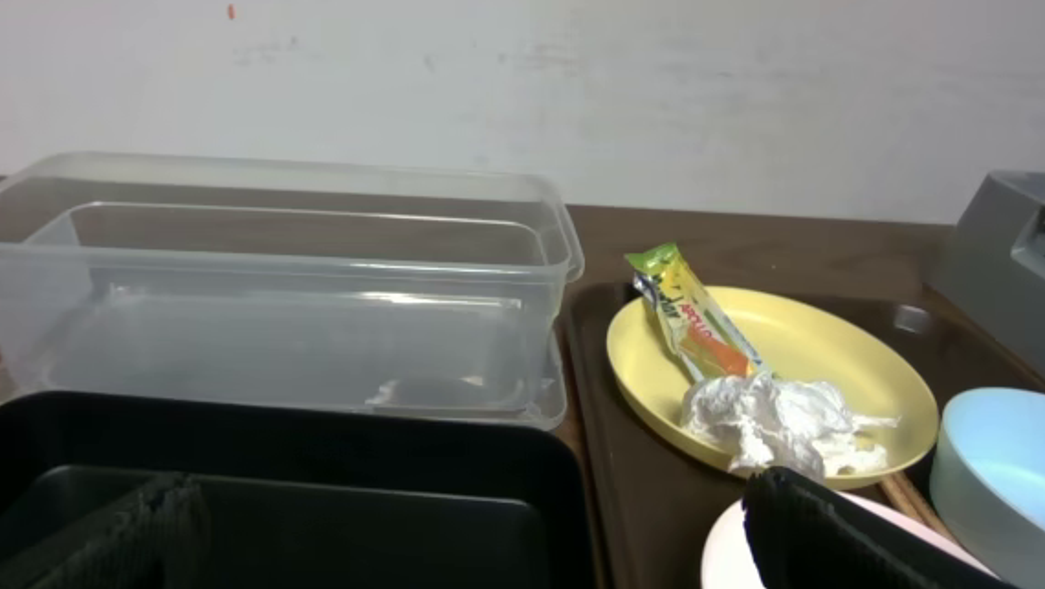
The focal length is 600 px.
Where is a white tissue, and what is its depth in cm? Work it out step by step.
Position in the image: (783, 421)
Endpoints: (682, 412), (856, 434)
Size in the image = sqrt((856 - 682)^2 + (434 - 412)^2) = 175 px
Real size: about 8.5 cm
Distance = focal length * real size / size in the image = 600 * 8.5 / 175 = 29.1 cm
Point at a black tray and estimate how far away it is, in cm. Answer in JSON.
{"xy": [391, 518], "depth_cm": 28.0}
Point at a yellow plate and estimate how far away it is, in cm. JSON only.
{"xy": [811, 345], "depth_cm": 40.1}
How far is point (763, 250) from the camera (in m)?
0.545
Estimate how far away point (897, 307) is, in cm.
45.7
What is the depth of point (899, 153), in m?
0.600
